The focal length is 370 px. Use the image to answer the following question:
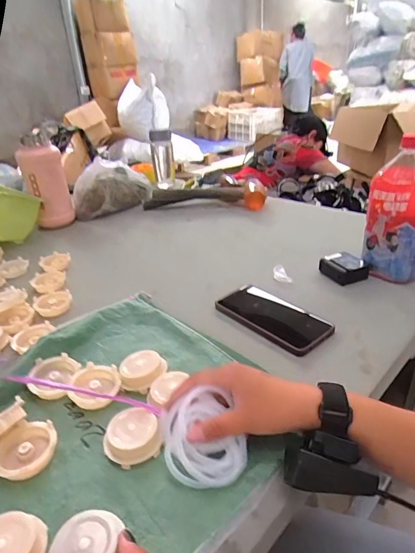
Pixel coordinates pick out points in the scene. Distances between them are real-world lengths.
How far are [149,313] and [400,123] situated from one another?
182.5cm

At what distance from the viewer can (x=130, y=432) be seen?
359mm

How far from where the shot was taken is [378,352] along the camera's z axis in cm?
47.3

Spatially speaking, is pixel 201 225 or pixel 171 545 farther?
pixel 201 225

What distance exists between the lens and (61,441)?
0.373 m

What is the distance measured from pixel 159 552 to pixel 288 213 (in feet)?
2.521

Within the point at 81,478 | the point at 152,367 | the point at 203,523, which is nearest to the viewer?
the point at 203,523

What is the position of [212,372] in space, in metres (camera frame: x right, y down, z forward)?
(0.004, 0.090, 0.349)

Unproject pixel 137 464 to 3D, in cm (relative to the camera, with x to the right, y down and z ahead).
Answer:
(-6.5, 17.5, 34.6)

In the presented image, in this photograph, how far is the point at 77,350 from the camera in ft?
1.605

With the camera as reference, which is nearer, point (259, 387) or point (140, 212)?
point (259, 387)

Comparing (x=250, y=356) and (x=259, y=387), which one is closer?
(x=259, y=387)

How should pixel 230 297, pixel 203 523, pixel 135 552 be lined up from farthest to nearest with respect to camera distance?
1. pixel 230 297
2. pixel 203 523
3. pixel 135 552

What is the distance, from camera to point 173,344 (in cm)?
48.9

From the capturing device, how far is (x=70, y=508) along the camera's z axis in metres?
0.315

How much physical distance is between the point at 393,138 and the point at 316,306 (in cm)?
170.9

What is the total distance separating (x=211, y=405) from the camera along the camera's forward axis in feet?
1.150

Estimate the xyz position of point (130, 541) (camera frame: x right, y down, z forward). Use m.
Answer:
(-0.057, 0.194, 0.273)

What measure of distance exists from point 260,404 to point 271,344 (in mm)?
164

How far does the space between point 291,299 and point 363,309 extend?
0.350 feet

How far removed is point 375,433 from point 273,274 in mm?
354

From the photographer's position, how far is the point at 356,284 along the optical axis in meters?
0.597

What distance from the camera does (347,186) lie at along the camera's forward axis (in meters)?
1.067
